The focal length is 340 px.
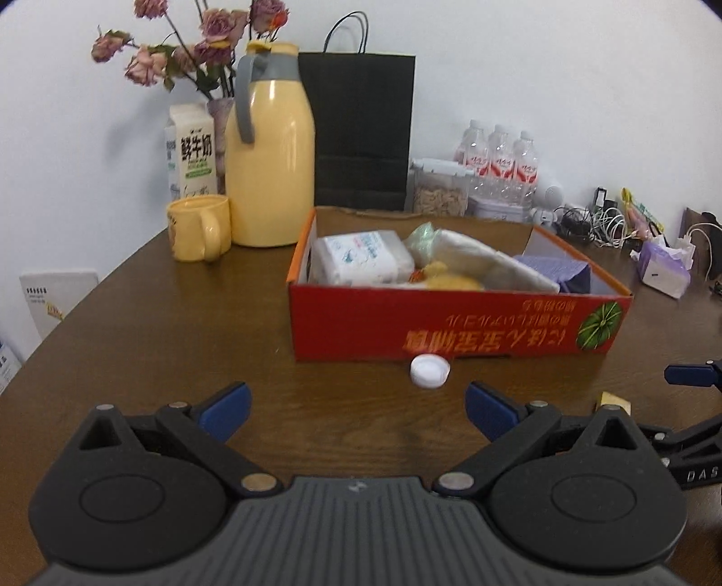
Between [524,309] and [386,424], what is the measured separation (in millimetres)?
143

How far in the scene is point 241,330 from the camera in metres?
0.304

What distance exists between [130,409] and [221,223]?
0.310 meters

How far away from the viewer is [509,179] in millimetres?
658

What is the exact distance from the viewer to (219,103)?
1.595 feet

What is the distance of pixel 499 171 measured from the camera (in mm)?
652

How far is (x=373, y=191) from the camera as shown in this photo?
0.602m

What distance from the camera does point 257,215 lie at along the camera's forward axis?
0.465 metres

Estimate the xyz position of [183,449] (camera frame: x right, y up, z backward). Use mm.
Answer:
(-44, -37, -71)

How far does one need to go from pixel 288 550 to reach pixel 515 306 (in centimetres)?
25.0

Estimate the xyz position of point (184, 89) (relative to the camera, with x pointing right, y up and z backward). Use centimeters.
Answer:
(-38.5, 46.7, -56.3)

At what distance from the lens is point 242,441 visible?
0.196 meters

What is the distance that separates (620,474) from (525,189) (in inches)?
29.71

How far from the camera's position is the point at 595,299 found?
251mm

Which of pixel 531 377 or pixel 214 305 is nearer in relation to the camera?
pixel 531 377

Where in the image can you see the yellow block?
(614, 400)

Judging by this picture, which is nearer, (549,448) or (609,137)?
(549,448)

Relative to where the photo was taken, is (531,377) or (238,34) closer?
(531,377)
